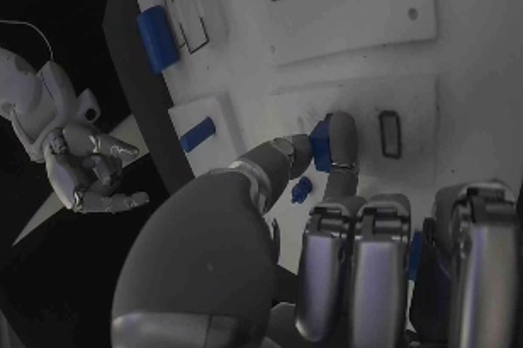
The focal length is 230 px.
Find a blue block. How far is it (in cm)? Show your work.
Location: (153, 24)
Edge pixels: (148, 8), (166, 67)
Size in pixels = sqrt((166 - 148)^2 + (67 - 8)^2) = 62 px
Actual size: about 6.0 cm
Depth = focal length * actual size / size in pixels = 230 * 6.0 / 62 = 22.3 cm
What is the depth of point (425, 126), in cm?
10.9
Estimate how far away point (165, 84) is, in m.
0.324
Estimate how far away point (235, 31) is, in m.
0.174
